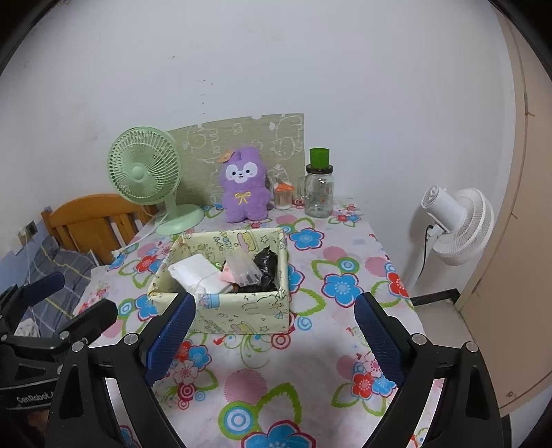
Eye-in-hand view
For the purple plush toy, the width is 12.2 cm.
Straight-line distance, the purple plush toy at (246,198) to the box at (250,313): 36.4 cm.
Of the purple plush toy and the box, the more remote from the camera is the purple plush toy.
